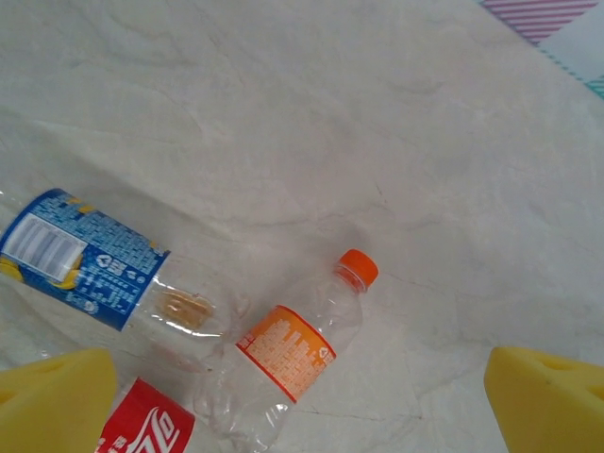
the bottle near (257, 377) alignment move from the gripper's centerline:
25 millimetres left / 109 millimetres down.
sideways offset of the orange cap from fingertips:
43 millimetres right.
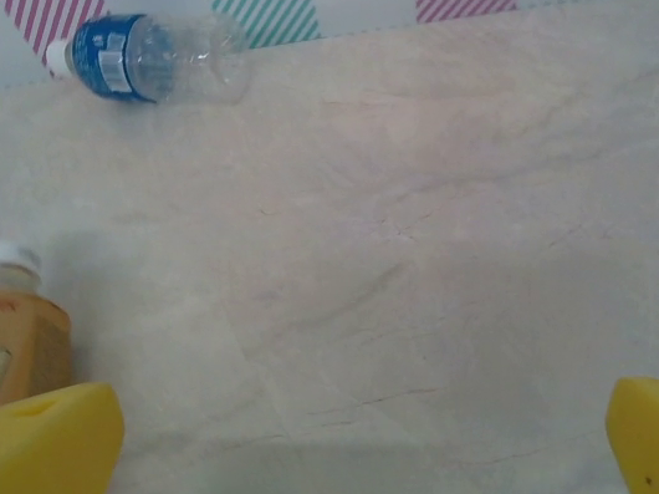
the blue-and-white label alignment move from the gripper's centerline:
189 millimetres left / 35 millimetres up.
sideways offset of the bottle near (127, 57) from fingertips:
168 millimetres left.
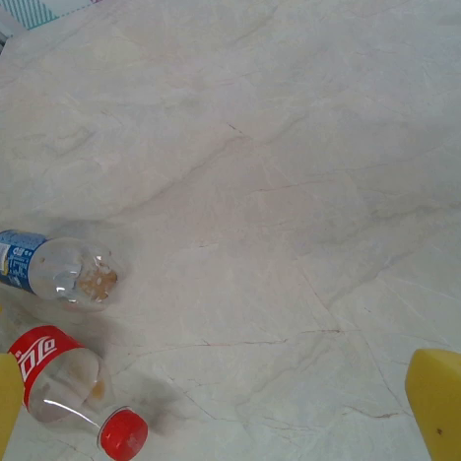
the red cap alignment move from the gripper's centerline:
56 millimetres left / 162 millimetres down.
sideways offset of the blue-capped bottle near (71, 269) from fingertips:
114 millimetres left.
